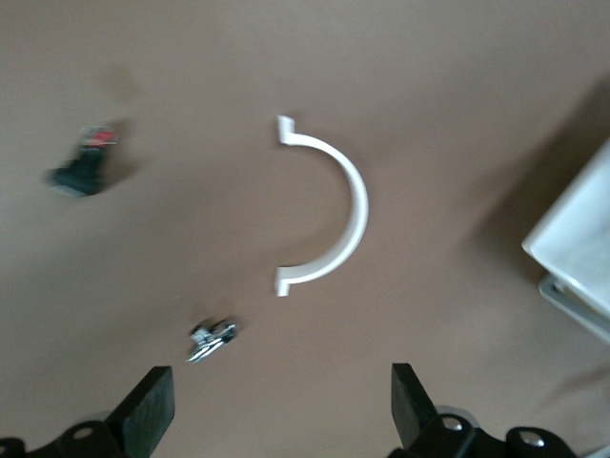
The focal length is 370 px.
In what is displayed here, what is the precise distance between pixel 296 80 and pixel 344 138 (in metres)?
0.076

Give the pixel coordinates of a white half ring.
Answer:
[354,191]

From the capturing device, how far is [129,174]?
1.186 ft

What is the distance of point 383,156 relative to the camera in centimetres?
40.4

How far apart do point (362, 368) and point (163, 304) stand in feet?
0.907

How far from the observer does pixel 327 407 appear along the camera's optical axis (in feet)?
1.711

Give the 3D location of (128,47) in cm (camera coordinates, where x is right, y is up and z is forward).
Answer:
(-15.9, 16.4, 32.4)

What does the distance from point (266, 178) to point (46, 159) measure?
0.207 metres

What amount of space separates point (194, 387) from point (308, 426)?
177mm

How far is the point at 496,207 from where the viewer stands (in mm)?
454

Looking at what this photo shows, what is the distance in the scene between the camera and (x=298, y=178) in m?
0.395

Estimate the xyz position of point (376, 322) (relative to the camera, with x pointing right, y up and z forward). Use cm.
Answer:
(8.9, -11.6, 48.3)

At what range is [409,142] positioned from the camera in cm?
40.3

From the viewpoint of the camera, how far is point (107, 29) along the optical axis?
31.6cm

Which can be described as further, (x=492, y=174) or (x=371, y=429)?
(x=371, y=429)

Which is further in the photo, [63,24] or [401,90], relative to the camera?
[401,90]

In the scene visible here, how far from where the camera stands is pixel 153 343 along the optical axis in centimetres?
43.3

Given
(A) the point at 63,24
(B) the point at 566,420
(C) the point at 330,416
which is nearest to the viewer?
(A) the point at 63,24
